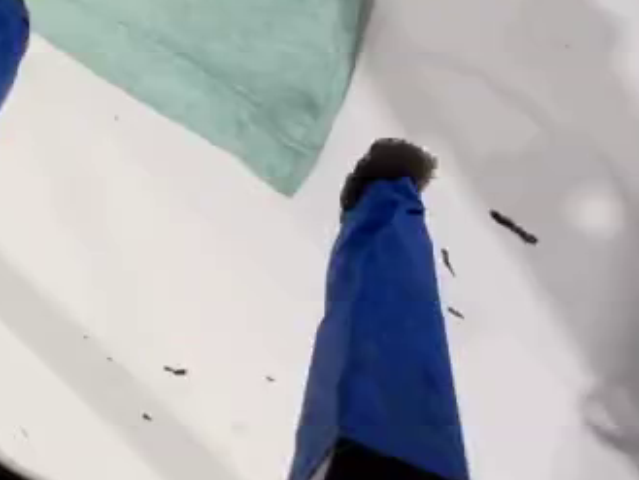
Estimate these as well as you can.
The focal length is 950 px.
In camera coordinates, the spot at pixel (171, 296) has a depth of 36.0 cm.
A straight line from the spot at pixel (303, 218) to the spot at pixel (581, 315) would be 9.6 cm long.
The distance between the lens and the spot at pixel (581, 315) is 27.5 cm.
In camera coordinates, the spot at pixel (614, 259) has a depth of 26.4 cm.
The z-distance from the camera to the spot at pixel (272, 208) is 32.1 cm.
